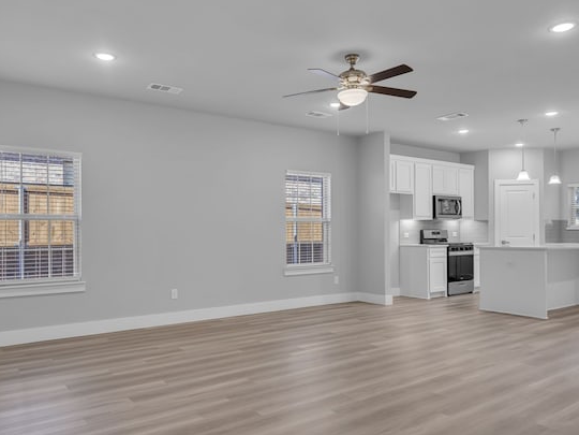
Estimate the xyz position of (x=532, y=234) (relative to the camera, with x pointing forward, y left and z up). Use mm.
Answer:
(9463, -4639, -327)

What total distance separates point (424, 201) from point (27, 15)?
6978 mm

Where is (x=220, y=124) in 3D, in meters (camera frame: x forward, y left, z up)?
(6.75, 0.94, 1.27)

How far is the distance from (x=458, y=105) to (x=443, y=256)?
3.24 m

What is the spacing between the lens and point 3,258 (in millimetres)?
5156

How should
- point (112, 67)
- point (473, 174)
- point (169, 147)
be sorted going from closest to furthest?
point (112, 67) → point (169, 147) → point (473, 174)

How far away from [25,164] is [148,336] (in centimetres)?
229

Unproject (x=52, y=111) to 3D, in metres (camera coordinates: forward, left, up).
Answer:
(5.46, 2.62, 1.17)

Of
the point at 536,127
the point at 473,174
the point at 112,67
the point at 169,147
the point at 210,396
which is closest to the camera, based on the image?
the point at 210,396

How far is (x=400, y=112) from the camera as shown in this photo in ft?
21.8

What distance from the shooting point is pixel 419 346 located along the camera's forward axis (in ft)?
16.5

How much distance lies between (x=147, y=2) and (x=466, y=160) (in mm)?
8159

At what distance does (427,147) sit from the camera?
9.55 metres

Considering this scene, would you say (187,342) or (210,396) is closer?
(210,396)

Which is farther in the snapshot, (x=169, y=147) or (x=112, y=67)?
(x=169, y=147)

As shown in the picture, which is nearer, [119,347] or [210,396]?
[210,396]

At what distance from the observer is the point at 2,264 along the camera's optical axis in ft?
16.9

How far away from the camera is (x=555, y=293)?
732 centimetres

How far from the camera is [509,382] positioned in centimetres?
382

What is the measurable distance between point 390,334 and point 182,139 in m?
3.53

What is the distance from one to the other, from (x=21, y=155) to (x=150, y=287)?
206 centimetres

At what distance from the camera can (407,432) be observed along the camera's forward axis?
2884mm

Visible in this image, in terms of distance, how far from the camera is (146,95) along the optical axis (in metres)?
5.73
